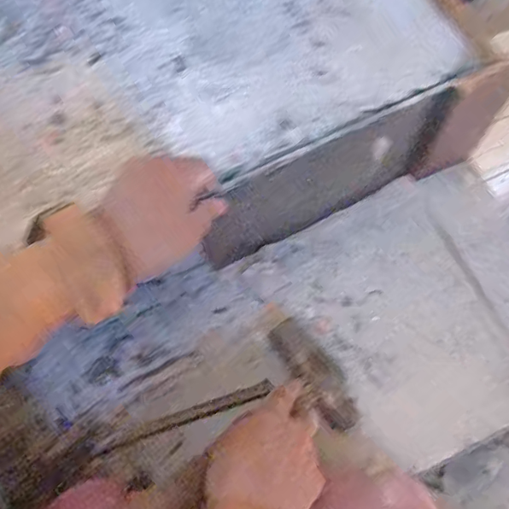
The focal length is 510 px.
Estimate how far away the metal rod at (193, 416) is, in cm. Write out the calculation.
Edges: (99, 450), (273, 386)
True size: about 19.1 cm
Apparent size = sqrt((273 - 99)^2 + (450 - 386)^2) = 185 px
Distance = focal length * true size / apparent size = 510 * 19.1 / 185 = 52.7 cm
